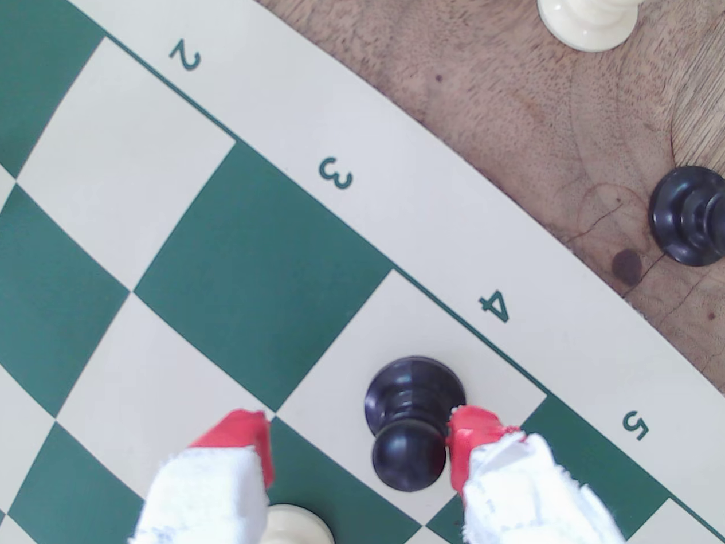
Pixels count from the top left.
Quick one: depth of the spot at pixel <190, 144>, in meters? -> Depth: 0.127 m.
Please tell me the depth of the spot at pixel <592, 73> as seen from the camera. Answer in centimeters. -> It's 11.8 cm away.
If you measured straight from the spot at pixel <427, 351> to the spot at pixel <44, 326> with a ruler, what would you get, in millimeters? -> approx 80 mm
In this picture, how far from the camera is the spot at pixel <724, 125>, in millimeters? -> About 117 mm from the camera.
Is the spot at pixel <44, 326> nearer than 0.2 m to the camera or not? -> Yes
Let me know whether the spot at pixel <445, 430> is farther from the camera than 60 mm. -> Yes
